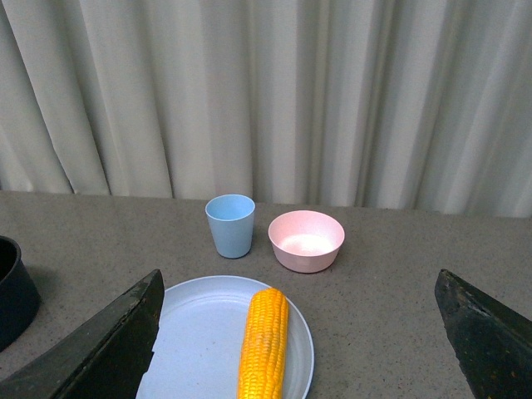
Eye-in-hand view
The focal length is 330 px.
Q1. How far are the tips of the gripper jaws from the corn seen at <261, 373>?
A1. 0.260 m.

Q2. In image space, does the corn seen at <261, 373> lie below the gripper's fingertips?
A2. Yes.

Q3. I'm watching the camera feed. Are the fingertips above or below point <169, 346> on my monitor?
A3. Above.

